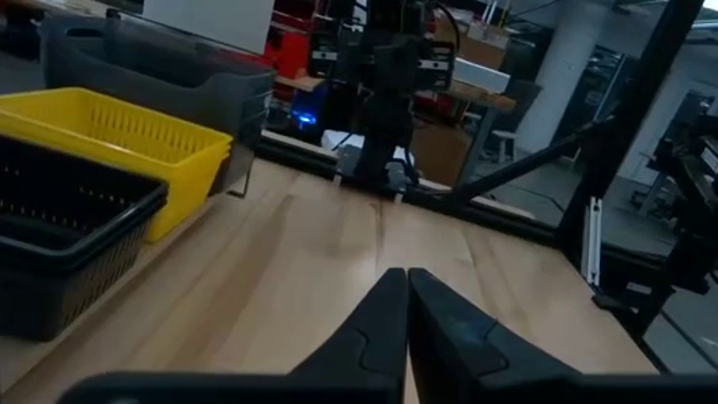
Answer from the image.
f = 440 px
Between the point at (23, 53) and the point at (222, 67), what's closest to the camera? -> the point at (222, 67)
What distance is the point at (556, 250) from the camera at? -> 30.5 inches
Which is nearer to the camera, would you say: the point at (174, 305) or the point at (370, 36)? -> the point at (174, 305)
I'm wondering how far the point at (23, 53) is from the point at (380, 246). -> 165.2 inches
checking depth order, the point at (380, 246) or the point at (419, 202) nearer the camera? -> the point at (380, 246)
